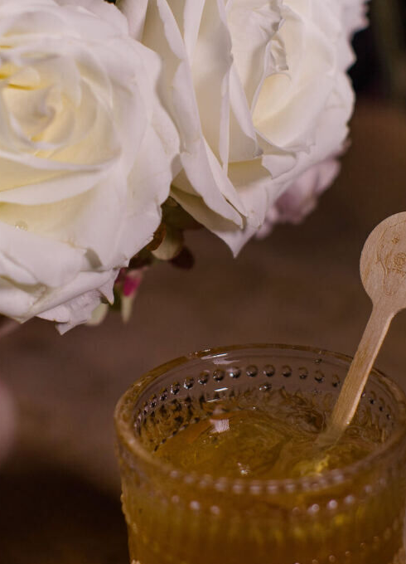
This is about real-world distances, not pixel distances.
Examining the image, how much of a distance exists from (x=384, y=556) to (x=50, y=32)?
0.23 meters

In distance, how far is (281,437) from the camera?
400 mm

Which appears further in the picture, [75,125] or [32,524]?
[32,524]

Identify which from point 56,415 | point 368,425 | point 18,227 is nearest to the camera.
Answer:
point 18,227

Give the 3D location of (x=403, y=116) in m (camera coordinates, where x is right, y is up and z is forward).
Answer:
(0.23, 0.19, 1.14)

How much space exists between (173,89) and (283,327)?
40 centimetres

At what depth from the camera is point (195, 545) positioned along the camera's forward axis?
13.7 inches

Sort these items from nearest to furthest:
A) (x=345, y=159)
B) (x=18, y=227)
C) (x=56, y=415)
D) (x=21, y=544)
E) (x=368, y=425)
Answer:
1. (x=18, y=227)
2. (x=368, y=425)
3. (x=21, y=544)
4. (x=56, y=415)
5. (x=345, y=159)

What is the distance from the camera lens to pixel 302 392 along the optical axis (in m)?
0.43

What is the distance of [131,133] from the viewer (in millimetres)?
334

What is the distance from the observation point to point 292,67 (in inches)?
16.1

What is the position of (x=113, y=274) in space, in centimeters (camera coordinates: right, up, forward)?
(-3, 0, 36)

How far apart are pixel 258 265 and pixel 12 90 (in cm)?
51

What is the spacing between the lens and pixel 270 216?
0.55 m

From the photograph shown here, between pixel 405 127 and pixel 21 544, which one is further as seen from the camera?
pixel 405 127

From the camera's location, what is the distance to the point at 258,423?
414 millimetres

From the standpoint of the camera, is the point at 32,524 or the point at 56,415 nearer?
the point at 32,524

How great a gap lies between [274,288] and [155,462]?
0.46 m

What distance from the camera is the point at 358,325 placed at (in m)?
0.73

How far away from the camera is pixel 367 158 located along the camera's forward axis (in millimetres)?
1027

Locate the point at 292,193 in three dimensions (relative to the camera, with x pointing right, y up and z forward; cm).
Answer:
(5, 5, 55)

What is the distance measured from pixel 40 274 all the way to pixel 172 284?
0.47m

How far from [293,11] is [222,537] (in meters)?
0.22
